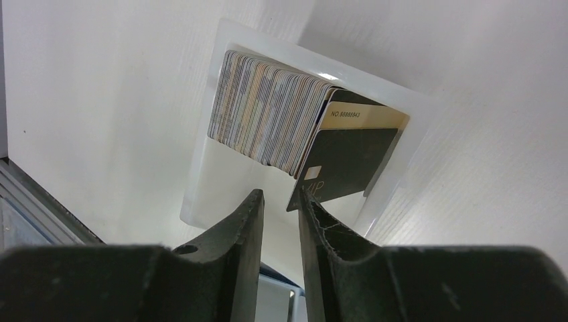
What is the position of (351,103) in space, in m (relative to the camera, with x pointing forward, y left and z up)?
(0.143, -0.034, 0.029)

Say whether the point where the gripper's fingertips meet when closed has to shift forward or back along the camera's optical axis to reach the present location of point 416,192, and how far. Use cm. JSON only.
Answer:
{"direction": "forward", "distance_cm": 6.2}

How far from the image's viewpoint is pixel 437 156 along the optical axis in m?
0.198

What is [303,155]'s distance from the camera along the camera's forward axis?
0.491 ft

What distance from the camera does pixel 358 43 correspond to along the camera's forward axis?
0.652ft

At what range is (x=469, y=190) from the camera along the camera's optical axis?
196 millimetres

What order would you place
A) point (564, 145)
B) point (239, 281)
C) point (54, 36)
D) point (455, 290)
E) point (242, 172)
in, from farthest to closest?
point (54, 36) → point (242, 172) → point (564, 145) → point (239, 281) → point (455, 290)

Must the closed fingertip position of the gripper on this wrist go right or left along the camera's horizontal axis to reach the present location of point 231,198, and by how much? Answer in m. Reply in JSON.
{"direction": "left", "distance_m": 0.050}

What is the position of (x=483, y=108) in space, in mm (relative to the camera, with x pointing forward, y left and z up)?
(179, -126, 33)

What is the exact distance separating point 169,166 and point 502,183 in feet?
0.971

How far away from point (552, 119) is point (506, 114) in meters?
0.022

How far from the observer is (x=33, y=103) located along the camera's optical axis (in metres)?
0.392

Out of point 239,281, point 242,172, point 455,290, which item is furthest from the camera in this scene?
point 242,172

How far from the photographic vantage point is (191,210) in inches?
12.57

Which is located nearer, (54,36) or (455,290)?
(455,290)

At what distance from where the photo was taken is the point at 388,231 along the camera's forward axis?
23.0cm

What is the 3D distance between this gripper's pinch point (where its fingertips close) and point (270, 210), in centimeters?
12.7

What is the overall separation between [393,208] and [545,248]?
95mm

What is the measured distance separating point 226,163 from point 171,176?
80 millimetres

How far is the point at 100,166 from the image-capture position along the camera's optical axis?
0.369m

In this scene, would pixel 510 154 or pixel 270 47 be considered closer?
pixel 510 154

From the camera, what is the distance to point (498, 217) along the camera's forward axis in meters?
0.194

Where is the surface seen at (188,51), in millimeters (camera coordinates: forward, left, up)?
(260, 85, 99)

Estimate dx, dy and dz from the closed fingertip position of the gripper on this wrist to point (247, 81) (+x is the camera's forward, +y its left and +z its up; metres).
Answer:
(0.004, 0.017, 0.059)

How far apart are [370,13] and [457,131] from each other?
0.316 ft

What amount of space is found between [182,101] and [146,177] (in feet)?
0.373

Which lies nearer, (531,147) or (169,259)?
(169,259)
